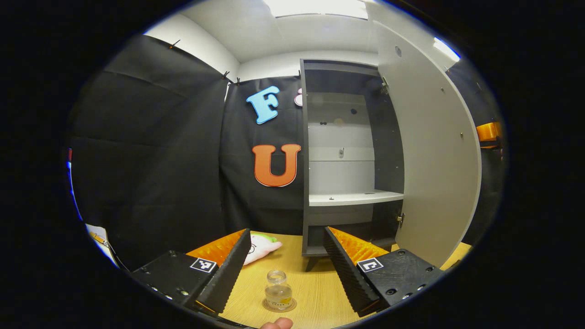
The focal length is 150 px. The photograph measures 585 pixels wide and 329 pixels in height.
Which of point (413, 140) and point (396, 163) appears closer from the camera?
point (413, 140)

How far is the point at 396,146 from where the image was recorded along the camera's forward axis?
17.61 inches

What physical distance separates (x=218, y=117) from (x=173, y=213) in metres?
0.805

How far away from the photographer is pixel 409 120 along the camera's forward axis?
34.3cm

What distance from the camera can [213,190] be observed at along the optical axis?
883 millimetres

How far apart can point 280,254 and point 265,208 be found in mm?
392

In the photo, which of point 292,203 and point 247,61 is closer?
point 292,203

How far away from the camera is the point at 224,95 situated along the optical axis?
0.978m

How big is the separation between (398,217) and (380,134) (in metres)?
0.425

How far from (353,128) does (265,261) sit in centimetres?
83.3

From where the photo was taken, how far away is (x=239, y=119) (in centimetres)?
98.5

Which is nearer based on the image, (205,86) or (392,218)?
(392,218)

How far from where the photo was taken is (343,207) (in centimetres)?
64.2

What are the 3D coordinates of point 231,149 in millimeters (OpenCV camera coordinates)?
(-413, -124, 950)

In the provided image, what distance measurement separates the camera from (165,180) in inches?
23.52

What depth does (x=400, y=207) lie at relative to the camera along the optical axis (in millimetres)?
391

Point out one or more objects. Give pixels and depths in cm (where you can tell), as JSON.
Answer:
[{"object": "cabinet", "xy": [347, 155], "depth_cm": 69.0}, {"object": "plush toy", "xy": [261, 242], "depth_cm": 52.2}, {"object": "table", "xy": [315, 293]}, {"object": "coaster", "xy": [293, 304]}]

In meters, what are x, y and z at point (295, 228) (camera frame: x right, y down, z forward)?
(0.028, 0.458, 0.848)
